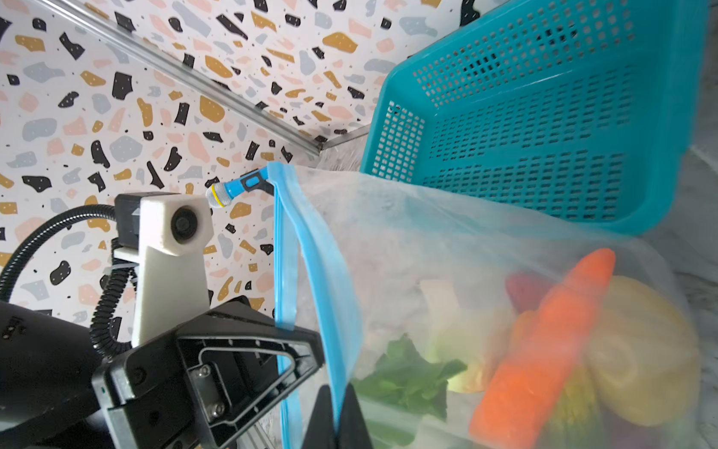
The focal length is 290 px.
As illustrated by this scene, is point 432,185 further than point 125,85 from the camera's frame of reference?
No

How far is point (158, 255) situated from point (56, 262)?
656 mm

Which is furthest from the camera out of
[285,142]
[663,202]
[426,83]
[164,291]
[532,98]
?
[285,142]

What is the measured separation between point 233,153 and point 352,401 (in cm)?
80.1

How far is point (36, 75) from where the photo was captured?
531mm

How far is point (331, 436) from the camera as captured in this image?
69mm

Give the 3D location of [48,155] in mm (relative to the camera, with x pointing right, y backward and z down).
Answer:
(-637, -545, -133)

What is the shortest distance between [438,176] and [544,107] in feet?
0.521

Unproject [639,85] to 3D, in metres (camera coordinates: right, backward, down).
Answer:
(0.291, -0.331, -0.136)

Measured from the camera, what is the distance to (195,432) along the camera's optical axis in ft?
0.493

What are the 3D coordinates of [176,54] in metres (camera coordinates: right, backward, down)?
(-0.420, -0.638, -0.364)

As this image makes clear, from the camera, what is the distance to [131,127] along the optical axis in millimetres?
629

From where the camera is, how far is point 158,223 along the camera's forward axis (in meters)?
0.148

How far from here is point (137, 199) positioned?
15.3 centimetres

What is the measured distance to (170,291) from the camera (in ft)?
0.530

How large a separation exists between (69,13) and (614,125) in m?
0.925

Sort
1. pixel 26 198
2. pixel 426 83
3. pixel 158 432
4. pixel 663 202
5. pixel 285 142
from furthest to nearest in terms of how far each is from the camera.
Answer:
pixel 285 142, pixel 26 198, pixel 426 83, pixel 663 202, pixel 158 432

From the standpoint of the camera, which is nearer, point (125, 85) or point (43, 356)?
point (43, 356)

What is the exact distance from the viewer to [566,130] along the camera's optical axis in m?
0.371

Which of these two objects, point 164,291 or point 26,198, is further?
point 26,198

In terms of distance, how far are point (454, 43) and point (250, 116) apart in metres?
0.564

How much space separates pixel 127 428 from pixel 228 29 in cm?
61.6

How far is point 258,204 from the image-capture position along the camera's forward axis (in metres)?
0.808
